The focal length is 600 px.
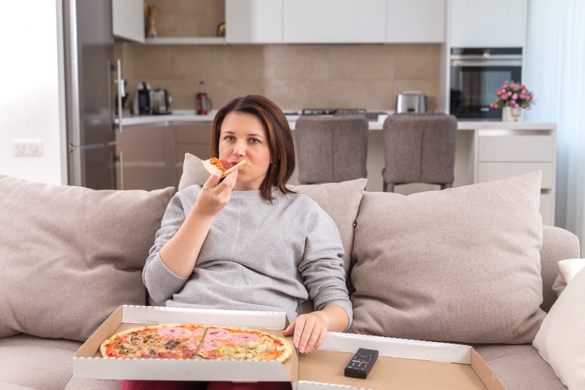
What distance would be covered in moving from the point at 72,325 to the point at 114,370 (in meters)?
0.62

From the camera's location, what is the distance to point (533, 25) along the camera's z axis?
15.8ft

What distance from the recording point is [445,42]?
5.11m

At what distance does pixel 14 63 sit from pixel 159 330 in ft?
8.73

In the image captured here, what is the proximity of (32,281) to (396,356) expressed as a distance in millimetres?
960

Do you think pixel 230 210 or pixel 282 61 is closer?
pixel 230 210

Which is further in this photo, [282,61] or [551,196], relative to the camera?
[282,61]

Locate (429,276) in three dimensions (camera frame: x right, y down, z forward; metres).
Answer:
(0.34, 0.20, 1.50)

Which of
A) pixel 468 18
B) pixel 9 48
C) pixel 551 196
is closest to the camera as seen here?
pixel 9 48

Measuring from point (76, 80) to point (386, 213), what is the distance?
245 cm

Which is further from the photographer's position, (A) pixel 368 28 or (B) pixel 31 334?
(A) pixel 368 28

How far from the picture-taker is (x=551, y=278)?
1.62 metres

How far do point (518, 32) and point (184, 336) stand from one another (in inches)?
179

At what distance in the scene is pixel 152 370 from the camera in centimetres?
101

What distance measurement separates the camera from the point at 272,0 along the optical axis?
517 centimetres

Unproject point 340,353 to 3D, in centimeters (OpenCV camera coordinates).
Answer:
(10, 32, 123)

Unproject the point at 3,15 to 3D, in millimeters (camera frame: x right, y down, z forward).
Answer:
(-1571, -976, 3283)

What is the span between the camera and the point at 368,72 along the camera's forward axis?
5652mm

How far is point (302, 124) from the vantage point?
3840 mm

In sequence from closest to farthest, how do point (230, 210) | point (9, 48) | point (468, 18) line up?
point (230, 210) → point (9, 48) → point (468, 18)

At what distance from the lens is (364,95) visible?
5691 mm

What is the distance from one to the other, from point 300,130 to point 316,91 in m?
1.97

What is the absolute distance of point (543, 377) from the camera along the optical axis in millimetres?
1303
